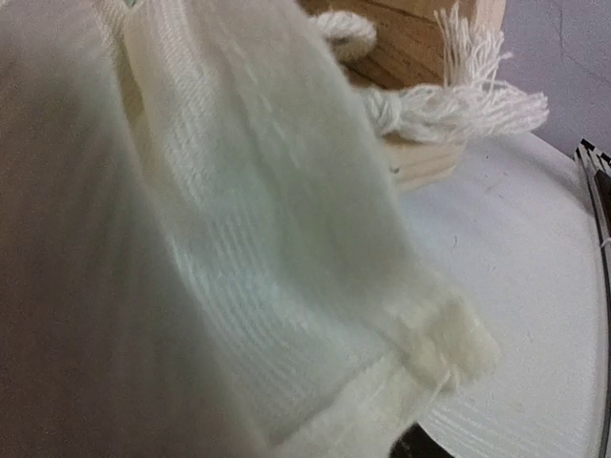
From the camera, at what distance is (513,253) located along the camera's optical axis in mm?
199

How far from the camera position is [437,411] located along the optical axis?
0.117 meters

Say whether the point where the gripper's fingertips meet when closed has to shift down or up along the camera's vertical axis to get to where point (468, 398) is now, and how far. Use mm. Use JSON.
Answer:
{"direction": "down", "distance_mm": 28}

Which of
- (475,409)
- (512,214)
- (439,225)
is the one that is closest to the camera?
(475,409)

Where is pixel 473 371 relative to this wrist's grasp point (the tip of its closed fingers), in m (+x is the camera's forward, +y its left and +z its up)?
(0.040, -0.087, -0.020)

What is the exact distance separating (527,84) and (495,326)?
1.540 ft

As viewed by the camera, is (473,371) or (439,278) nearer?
(473,371)

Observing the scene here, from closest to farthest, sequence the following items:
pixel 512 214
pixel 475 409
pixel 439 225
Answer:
pixel 475 409 < pixel 439 225 < pixel 512 214

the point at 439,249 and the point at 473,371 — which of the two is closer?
the point at 473,371

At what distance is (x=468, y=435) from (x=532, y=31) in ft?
1.847

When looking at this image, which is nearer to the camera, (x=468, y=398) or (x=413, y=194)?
(x=468, y=398)

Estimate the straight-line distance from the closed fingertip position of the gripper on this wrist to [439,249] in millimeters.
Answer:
138

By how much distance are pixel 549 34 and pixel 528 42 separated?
0.041 metres

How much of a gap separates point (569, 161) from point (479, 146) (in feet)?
0.726

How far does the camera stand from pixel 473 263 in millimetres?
186

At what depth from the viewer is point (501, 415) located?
0.379ft

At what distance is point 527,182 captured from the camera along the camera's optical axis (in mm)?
284

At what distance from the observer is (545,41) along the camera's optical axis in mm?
357

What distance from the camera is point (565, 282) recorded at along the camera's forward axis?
18.5cm

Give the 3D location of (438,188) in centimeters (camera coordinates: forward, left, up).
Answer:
(24.0, -11.1, 2.8)

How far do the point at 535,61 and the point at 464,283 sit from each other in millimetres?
466

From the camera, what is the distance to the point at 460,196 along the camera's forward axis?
0.239m

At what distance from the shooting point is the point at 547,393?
0.404 ft

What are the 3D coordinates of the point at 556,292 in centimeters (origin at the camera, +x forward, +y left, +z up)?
(17.7, -18.3, -4.8)

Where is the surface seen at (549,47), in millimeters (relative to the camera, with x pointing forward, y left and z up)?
(357, -402, 282)

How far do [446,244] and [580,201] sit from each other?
0.261 metres
